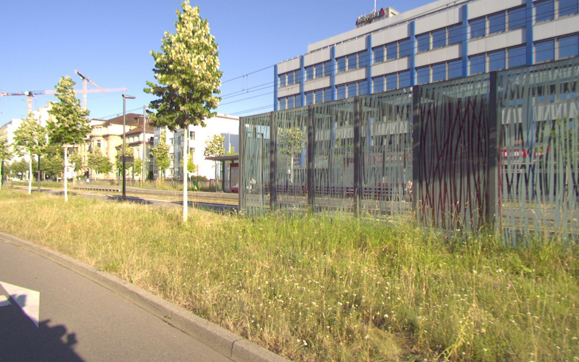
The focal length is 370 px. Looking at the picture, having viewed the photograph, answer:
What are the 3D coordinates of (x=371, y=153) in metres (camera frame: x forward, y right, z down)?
(7.17, 1.54, -0.51)

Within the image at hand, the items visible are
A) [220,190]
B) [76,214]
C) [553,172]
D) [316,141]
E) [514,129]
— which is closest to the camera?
[553,172]

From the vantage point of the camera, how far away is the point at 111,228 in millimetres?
9376

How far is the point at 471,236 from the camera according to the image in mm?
5983

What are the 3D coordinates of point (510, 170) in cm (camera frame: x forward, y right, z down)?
(554, 316, -15)

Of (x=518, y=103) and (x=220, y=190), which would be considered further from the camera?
(x=220, y=190)

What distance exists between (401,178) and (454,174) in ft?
2.83

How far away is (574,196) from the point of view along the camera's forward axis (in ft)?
16.9

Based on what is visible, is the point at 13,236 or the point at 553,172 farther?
the point at 13,236

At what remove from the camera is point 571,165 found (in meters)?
5.23

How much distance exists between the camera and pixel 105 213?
11990 millimetres

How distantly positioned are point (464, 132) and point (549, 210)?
1.62 metres

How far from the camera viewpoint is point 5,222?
10178 mm

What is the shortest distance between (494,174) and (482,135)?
625mm

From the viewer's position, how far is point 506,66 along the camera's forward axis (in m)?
5.54

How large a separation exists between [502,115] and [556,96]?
2.26 ft

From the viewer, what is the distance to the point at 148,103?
922cm

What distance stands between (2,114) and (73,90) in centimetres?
2371

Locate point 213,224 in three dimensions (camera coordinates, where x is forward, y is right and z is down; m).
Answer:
(8.90, -1.85, 1.01)

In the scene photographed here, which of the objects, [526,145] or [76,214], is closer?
[526,145]

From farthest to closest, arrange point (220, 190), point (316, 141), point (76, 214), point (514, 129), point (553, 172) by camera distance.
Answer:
point (220, 190) → point (76, 214) → point (316, 141) → point (514, 129) → point (553, 172)

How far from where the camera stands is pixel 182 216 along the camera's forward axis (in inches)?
374

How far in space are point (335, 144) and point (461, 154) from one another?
240 centimetres
